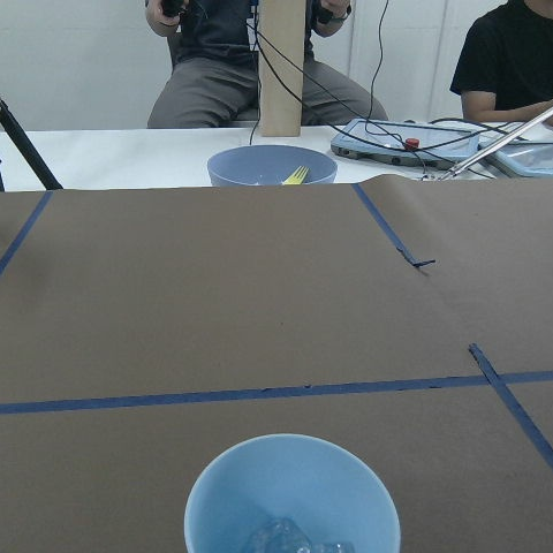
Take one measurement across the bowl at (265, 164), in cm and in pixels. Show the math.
Actual size ≈ 19.6 cm
Edges: (207, 166), (335, 163)
Apparent size = sqrt((335 - 207)^2 + (166 - 163)^2) = 128 px
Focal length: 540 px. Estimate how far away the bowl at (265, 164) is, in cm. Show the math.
Distance from the camera = focal length * actual size / apparent size = 540 * 19.6 / 128 = 82.7 cm
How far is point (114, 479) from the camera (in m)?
0.31
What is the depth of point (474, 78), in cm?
160.7
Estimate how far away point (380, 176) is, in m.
0.72
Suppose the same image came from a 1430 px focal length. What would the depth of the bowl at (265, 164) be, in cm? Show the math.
Distance from the camera = focal length * actual size / apparent size = 1430 * 19.6 / 128 = 219.0 cm
